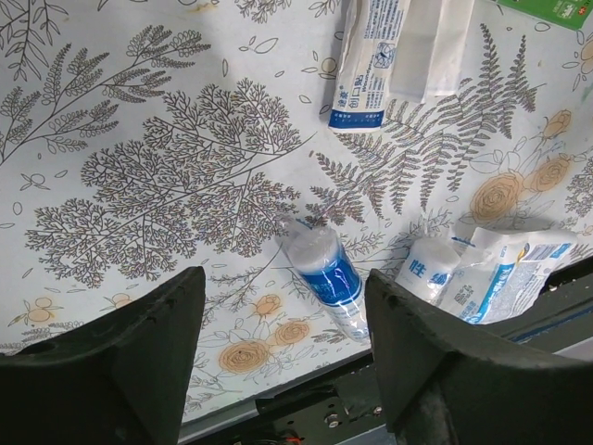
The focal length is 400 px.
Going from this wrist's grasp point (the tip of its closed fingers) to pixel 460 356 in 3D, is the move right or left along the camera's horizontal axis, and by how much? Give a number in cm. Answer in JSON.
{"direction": "right", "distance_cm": 3.4}

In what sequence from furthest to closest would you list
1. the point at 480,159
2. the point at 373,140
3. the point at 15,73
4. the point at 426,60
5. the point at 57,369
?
the point at 480,159 > the point at 373,140 > the point at 426,60 > the point at 15,73 > the point at 57,369

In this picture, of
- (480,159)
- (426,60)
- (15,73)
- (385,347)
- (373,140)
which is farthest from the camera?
(480,159)

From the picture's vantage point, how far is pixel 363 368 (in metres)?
0.358

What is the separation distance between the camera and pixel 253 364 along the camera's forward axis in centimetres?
31.3

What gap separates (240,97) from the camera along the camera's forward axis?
0.620 feet

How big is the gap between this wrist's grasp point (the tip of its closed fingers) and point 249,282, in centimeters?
11.5

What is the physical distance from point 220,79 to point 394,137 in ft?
0.333

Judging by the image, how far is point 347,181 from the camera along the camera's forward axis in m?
0.234

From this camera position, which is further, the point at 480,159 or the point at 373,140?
the point at 480,159

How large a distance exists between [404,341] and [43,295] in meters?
0.213

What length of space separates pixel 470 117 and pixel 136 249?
20.5 centimetres

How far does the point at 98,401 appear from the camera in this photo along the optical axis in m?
0.066

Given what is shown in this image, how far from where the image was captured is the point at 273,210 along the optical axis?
23.2 centimetres

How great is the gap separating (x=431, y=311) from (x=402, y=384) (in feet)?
0.064

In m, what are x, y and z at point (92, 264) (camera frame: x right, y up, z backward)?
(-0.114, -0.024, -0.219)

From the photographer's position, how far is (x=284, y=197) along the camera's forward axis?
0.229 m

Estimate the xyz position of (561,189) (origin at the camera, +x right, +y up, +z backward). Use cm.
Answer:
(19.2, 2.4, -29.0)

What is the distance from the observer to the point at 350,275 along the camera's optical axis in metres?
0.237

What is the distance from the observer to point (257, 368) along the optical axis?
1.039 ft

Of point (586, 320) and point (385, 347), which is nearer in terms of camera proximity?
point (385, 347)

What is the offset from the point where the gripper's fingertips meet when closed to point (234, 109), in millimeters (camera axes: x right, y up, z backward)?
(-24, 74, -42)

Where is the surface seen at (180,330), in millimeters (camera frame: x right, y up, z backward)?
(-33, -31, -112)

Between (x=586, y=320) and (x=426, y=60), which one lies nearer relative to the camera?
(x=426, y=60)

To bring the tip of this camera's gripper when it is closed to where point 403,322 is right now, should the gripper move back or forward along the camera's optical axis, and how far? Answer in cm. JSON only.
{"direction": "back", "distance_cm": 5.3}

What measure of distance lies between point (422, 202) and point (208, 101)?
0.491ft

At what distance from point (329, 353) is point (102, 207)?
0.709 feet
